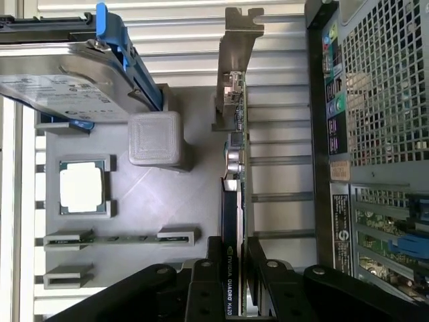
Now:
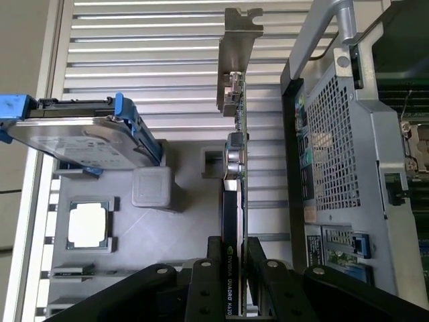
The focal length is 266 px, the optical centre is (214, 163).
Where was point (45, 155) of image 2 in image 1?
[24, 108]
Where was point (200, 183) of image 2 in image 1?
[210, 137]
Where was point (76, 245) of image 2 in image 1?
[70, 210]
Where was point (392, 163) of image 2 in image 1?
out of view
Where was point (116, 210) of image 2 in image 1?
[113, 170]
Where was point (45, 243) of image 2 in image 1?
[36, 208]
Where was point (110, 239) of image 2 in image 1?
[108, 202]
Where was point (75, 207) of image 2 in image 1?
[65, 167]
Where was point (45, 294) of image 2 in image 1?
[42, 262]
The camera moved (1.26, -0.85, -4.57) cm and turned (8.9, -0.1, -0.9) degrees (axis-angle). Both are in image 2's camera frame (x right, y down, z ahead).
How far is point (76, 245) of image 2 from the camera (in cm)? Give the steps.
Same point in image 1: (70, 210)
Lens distortion: small
Without the rotation = (70, 210) rotated by (-8.9, 0.1, 0.9) degrees = (64, 252)
Shift in x = 64 - 76 = -12 px
Pixels from centre = 64 - 214 = -150 px
Depth = (focal length * move right - pixels from centre * move ahead) / shift = (266 * 1.26 - (-150) * (-4.57)) / (-12) = (335.16 - 685.5) / (-12) = -350.34 / (-12) = 29.2 cm
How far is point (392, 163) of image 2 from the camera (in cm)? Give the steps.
Same point in image 1: out of view, so can't triangulate
Depth ~ 16.2 cm
